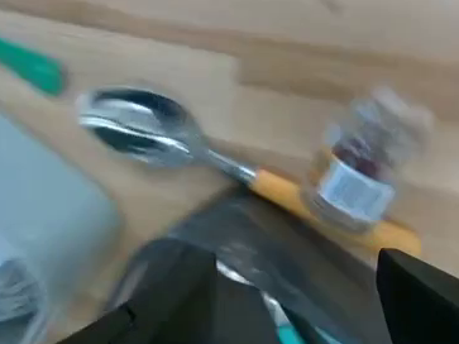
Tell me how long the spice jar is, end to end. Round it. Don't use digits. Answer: Seven centimetres.
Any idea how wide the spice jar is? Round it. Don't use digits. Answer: Four centimetres.
